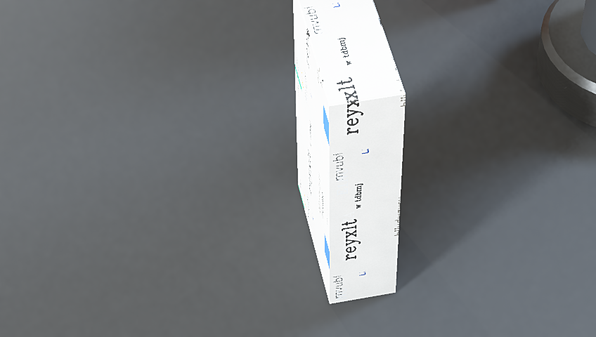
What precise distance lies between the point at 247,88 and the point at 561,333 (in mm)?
257

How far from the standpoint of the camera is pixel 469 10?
0.991m

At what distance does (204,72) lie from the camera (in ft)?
3.141

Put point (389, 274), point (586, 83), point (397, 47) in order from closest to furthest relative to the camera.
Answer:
point (389, 274) → point (586, 83) → point (397, 47)

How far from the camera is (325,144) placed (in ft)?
2.458

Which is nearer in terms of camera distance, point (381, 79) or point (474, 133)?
point (381, 79)

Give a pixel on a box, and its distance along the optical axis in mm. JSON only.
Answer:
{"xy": [348, 144], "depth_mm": 740}

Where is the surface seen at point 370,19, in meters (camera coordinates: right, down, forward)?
(0.036, -0.074, 0.755)

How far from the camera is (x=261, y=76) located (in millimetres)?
954

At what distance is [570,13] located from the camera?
0.936 m

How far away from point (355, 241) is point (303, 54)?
0.338 feet

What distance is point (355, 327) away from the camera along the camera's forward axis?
2.710 ft

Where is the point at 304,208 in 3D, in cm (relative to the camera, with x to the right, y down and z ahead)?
(0.4, 2.3, 87.9)

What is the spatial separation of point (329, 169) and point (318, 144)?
0.030m

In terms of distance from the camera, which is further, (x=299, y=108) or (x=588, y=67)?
(x=588, y=67)

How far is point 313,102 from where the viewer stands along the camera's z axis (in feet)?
2.527

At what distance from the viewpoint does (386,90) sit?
722mm

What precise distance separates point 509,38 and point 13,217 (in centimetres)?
33.4
